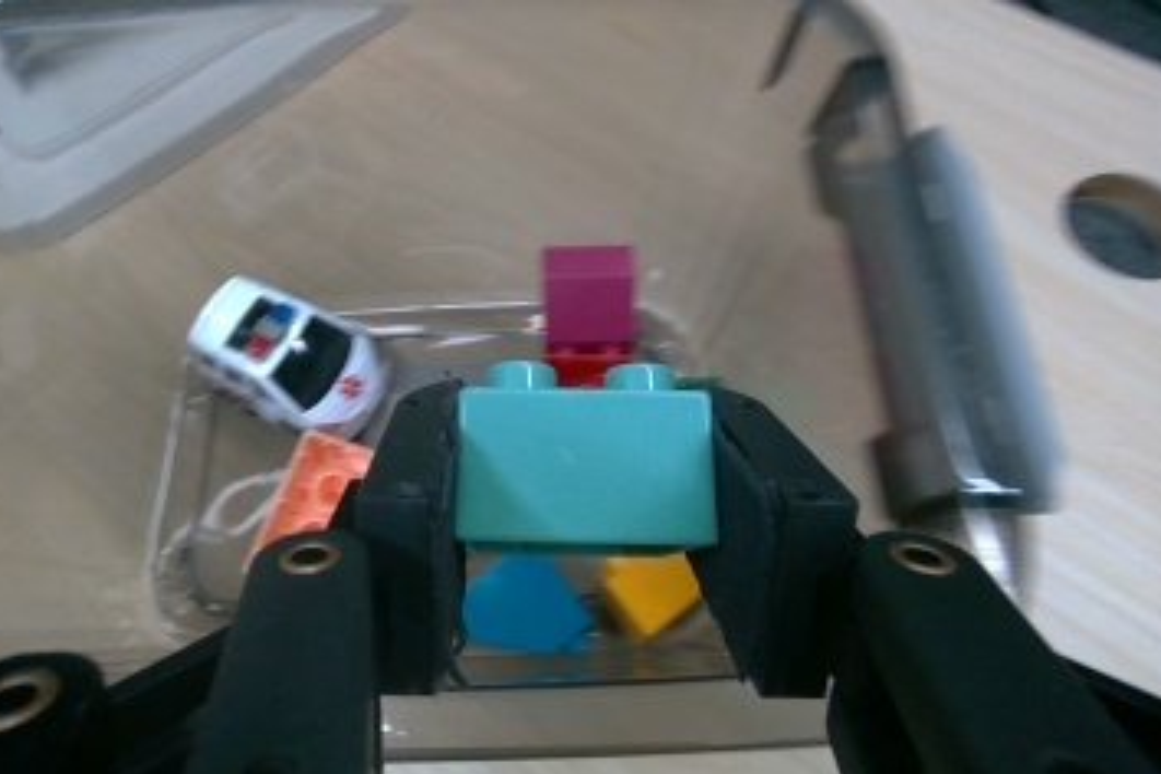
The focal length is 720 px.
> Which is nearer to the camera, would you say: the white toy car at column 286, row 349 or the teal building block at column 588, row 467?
the teal building block
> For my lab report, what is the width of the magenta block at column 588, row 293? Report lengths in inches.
approx. 1.2 in
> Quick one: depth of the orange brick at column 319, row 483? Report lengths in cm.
approx. 22.9 cm
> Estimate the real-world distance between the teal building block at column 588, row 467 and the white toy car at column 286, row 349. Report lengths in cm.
approx. 16.6 cm
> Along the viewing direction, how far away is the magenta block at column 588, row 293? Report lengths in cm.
approx. 24.0 cm
